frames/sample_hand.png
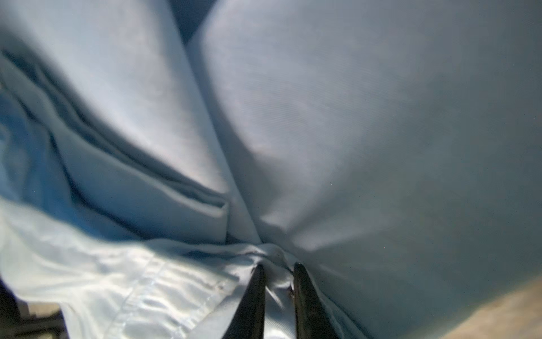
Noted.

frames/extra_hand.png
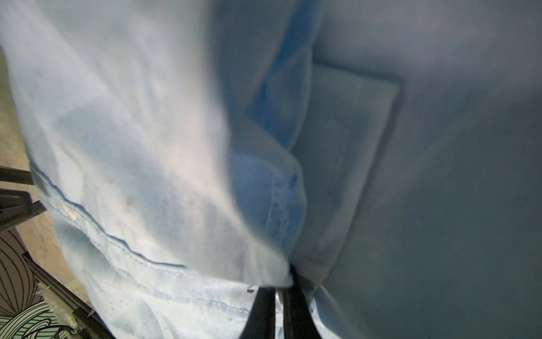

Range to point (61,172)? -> approx. 99 millimeters
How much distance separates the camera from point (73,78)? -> approx. 71 millimeters
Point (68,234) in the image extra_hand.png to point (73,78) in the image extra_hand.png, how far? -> approx. 128 millimeters
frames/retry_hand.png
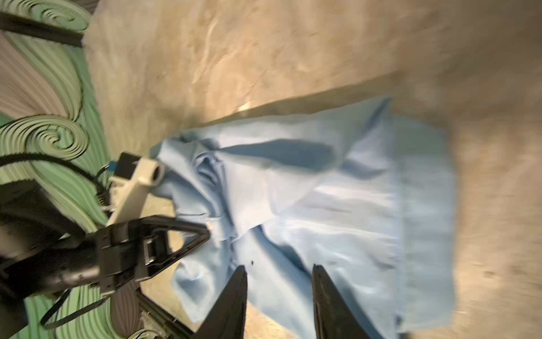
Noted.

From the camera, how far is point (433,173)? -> approx. 132 millimeters
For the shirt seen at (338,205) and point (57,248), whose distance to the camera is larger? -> point (57,248)
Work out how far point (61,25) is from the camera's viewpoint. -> approx. 512 millimeters
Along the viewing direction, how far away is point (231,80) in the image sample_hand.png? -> approx. 63 millimeters
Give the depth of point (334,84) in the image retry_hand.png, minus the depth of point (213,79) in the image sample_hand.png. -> 104 millimeters
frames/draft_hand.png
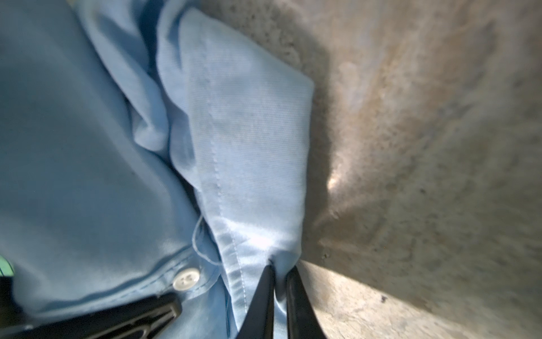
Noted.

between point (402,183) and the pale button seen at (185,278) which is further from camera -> the pale button seen at (185,278)
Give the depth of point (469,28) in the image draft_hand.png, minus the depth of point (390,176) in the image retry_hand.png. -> -104 millimeters
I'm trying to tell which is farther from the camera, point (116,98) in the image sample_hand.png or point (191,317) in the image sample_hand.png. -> point (191,317) in the image sample_hand.png
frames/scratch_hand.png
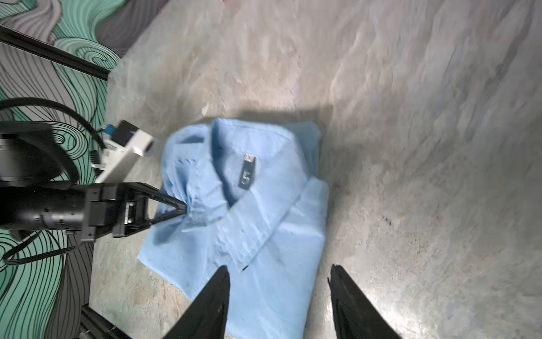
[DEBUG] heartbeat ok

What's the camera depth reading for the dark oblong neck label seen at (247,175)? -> approx. 233 millimeters
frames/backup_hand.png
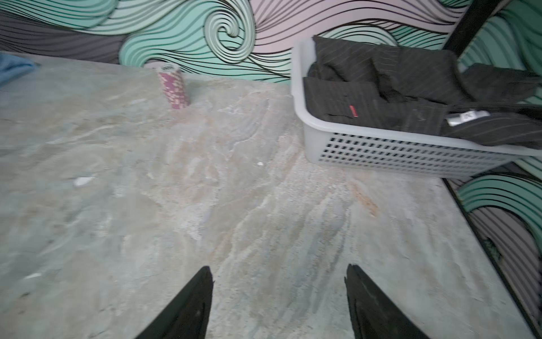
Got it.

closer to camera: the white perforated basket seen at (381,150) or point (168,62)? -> the white perforated basket seen at (381,150)
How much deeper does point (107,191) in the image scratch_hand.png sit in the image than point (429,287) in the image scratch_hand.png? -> approx. 85 millimeters
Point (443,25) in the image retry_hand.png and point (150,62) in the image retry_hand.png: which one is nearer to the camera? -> point (443,25) in the image retry_hand.png
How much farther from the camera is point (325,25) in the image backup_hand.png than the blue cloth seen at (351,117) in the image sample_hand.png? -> 340 millimeters
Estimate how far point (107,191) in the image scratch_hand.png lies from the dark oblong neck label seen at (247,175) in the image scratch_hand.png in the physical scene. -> approx. 171 millimeters
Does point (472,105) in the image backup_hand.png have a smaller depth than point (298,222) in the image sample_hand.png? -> no
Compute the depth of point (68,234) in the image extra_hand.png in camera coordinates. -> approx. 139 millimeters
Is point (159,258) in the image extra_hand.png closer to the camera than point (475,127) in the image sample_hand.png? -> no
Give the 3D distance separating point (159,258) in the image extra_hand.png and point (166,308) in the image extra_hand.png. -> approx. 44 millimeters
